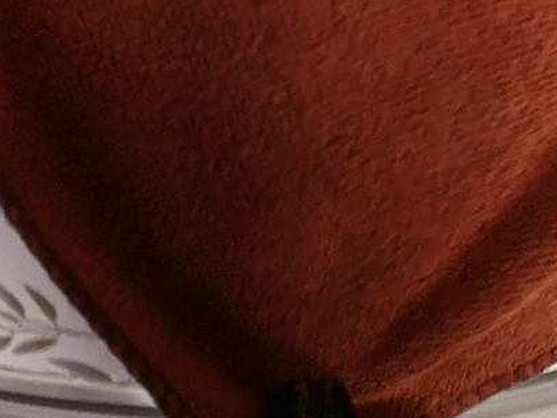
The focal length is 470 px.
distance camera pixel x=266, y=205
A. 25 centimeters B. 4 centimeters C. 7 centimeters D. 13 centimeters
C

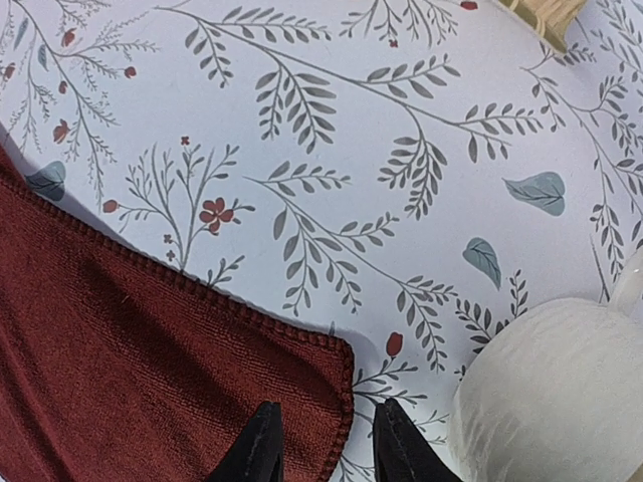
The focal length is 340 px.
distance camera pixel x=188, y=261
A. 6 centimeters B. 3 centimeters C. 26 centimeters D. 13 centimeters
D

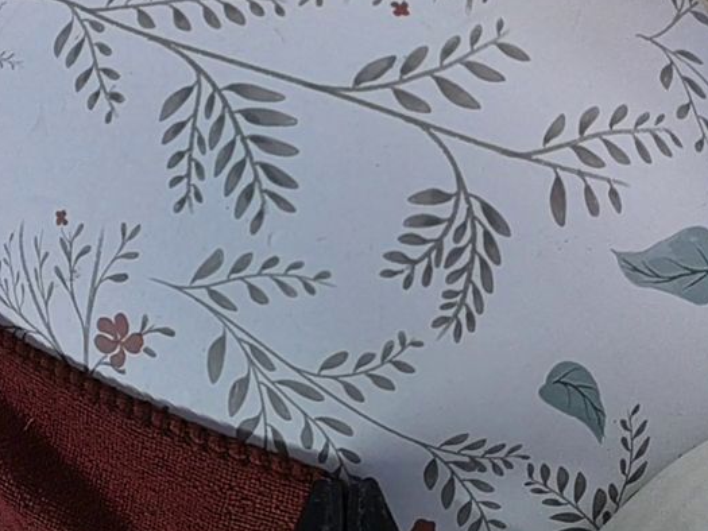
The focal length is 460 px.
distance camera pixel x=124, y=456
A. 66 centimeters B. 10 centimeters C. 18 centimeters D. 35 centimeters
B

